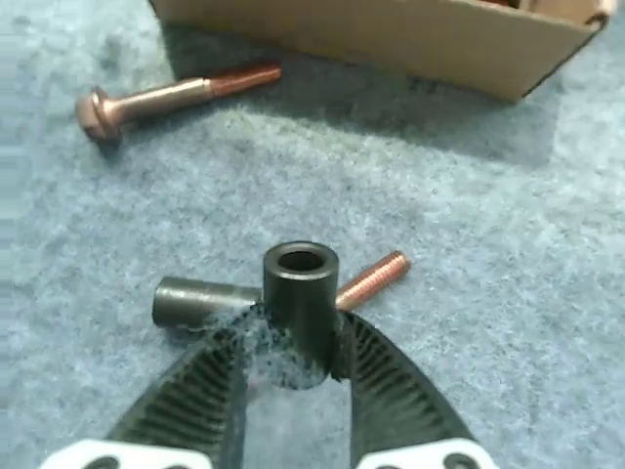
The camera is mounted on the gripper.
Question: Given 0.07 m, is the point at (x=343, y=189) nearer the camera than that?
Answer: no

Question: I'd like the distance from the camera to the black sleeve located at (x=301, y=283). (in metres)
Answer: 0.098 m

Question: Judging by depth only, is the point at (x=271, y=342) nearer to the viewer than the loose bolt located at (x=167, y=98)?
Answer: yes

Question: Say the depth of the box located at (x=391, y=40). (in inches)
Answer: 6.1 in

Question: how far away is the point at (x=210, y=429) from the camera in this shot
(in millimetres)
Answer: 82 mm

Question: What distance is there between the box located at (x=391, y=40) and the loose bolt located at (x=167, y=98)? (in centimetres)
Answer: 8.3 cm

